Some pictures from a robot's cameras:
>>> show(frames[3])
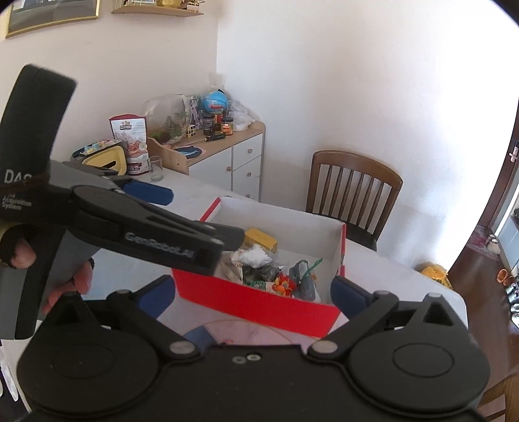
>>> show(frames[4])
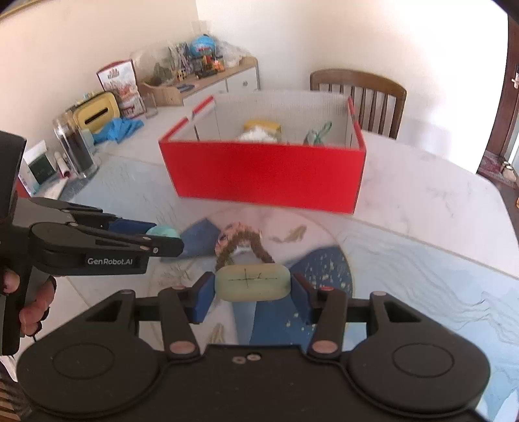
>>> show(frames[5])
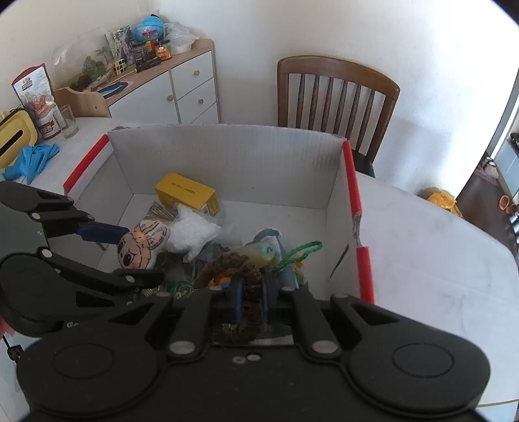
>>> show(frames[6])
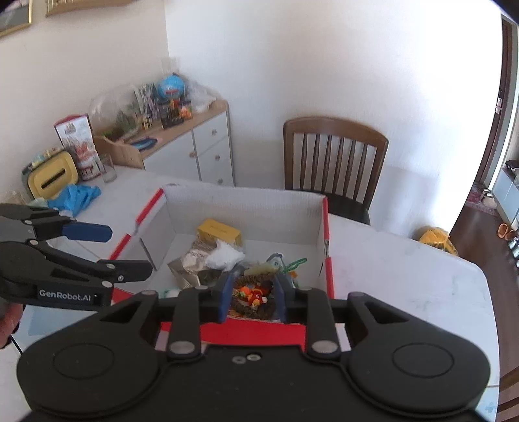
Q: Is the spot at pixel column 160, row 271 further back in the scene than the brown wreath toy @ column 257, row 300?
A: yes
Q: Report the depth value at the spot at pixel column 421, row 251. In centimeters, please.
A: 39.3cm
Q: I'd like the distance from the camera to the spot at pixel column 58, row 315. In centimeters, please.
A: 30.8cm
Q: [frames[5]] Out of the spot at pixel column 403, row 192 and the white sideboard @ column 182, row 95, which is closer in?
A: the spot at pixel column 403, row 192
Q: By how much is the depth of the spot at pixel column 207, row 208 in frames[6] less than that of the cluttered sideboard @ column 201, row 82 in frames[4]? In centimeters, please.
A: 48.9cm
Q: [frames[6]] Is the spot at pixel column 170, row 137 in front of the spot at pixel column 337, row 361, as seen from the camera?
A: no
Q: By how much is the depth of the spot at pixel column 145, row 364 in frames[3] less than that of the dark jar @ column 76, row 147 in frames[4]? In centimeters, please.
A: 40.6cm
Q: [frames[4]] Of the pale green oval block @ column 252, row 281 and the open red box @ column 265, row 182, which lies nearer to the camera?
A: the pale green oval block
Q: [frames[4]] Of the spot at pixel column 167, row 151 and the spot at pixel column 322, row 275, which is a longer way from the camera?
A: the spot at pixel column 167, row 151
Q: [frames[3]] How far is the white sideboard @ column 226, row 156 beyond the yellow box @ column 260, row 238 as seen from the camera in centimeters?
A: 55.4cm
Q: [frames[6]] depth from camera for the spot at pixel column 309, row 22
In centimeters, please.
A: 72.4cm
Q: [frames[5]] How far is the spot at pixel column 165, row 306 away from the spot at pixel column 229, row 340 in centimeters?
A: 8.3cm
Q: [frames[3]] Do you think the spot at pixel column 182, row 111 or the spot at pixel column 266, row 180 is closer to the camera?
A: the spot at pixel column 182, row 111
